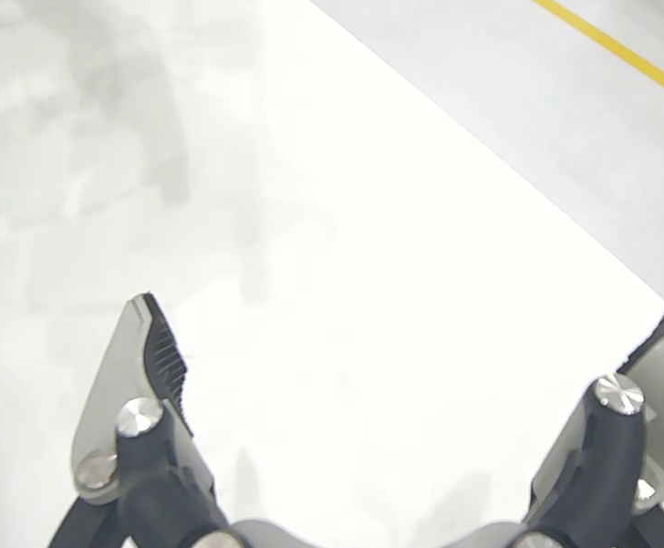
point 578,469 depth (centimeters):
6.7
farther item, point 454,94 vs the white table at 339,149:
point 454,94
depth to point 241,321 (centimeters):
29.1
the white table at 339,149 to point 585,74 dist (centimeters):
150.4
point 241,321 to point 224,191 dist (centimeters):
10.6
